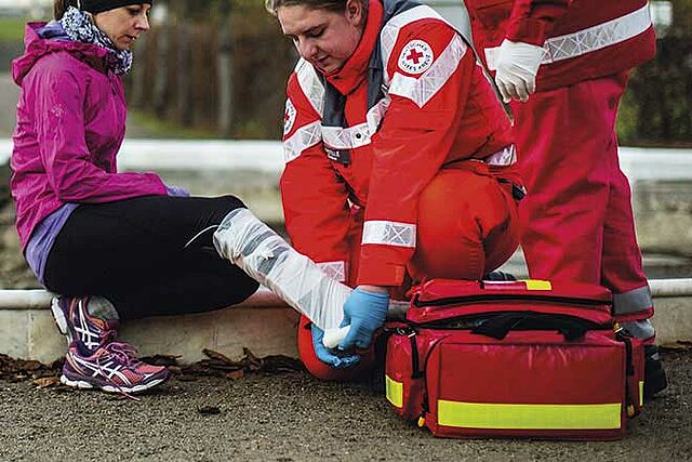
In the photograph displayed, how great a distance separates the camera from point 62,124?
6134 mm

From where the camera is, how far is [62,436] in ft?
18.6

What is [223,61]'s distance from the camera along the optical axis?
29.6 metres

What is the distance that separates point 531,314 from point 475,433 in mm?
342

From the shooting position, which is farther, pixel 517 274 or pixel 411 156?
pixel 517 274

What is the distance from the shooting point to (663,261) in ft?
37.2

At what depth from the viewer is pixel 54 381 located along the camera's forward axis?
6520mm

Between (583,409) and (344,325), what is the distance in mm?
825

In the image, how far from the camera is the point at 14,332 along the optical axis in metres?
6.80

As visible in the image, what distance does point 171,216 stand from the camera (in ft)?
20.9

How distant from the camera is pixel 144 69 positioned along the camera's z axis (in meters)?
42.9

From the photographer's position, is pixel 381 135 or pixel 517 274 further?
pixel 517 274

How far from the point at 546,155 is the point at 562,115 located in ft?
0.44

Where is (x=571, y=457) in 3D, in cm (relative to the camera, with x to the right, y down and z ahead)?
(56, 56, 525)

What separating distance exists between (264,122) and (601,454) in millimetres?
24533

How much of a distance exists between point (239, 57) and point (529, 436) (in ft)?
85.3

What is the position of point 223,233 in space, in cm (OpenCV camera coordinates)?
(-37, 1, 632)

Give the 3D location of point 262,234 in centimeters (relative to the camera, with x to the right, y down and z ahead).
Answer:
(-25, 1, 623)

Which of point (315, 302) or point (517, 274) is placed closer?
point (315, 302)

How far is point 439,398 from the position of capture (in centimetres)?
543

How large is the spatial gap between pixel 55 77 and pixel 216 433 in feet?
4.05
